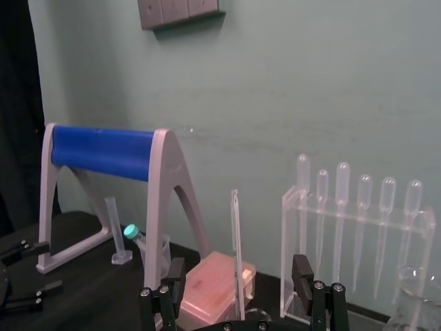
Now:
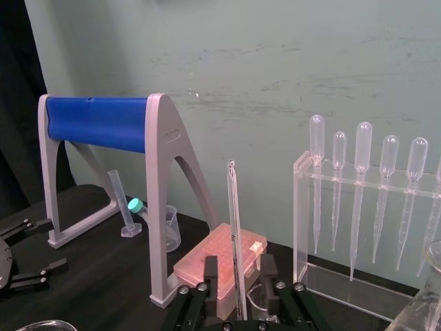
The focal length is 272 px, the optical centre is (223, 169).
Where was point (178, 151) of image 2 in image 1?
[178, 181]
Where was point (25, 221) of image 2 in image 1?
[23, 242]
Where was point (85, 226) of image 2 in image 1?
[76, 252]
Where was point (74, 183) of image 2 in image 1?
[60, 210]
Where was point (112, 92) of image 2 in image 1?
[109, 122]
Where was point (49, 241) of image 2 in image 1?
[37, 265]
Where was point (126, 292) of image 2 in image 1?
[116, 318]
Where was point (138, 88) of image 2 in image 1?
[135, 121]
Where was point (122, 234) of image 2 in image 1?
[113, 261]
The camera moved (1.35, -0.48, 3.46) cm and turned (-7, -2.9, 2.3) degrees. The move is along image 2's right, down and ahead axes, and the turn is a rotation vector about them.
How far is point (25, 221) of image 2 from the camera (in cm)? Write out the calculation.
Same point in image 1: (23, 242)
Lens distortion: small
Without the rotation = (23, 242) rotated by (7, 2.9, -2.3) degrees = (50, 213)
Shift in x = 50 - 25 = 25 px
Pixels from centre = 50 - 223 = -173 px
Depth = (focal length × move right - pixels from centre × move ahead) / shift = (272 × 1.35 - (-173) × 3.46) / 25 = (367.2 - (-598.58)) / 25 = 965.78 / 25 = 38.6 cm
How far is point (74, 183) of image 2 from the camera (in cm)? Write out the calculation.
Same point in image 1: (60, 210)
Lens distortion: small
Without the rotation = (60, 210) rotated by (7, 2.9, -2.3) degrees = (81, 182)
Shift in x = 81 - 74 = 7 px, too small to triangulate
Estimated depth ≈ 132.8 cm
